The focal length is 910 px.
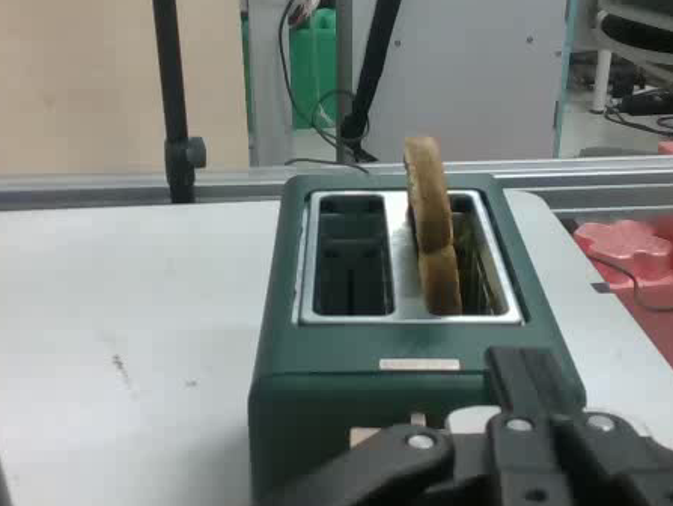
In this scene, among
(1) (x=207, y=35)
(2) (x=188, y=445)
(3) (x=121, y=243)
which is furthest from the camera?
(1) (x=207, y=35)

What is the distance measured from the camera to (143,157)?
108.2cm

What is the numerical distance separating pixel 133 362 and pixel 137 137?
530 mm

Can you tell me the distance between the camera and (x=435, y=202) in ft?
1.197

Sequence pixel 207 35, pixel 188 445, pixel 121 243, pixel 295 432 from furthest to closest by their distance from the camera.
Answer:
pixel 207 35
pixel 121 243
pixel 188 445
pixel 295 432

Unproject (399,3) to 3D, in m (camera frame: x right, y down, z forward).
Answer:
(0.076, -0.300, 1.089)

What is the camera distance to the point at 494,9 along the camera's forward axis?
1135 millimetres

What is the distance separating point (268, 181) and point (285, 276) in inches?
22.05

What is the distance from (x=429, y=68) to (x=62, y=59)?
0.445 metres

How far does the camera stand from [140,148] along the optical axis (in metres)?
1.076

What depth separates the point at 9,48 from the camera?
1.010 m

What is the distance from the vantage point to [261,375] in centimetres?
32.3

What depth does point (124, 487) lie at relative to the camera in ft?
1.592

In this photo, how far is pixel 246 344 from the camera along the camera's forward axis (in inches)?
23.99

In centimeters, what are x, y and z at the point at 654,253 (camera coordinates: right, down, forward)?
(40.6, 0.1, 115.5)

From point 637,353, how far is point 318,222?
270mm

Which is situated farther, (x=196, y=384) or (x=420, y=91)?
(x=420, y=91)

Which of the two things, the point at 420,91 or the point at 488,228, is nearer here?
the point at 488,228

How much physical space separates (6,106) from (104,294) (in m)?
0.455

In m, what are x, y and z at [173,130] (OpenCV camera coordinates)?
(-0.155, -0.117, 0.874)

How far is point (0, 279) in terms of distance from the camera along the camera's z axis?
2.306 feet

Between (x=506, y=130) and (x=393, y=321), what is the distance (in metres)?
0.908

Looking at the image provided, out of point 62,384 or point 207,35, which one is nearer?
point 62,384
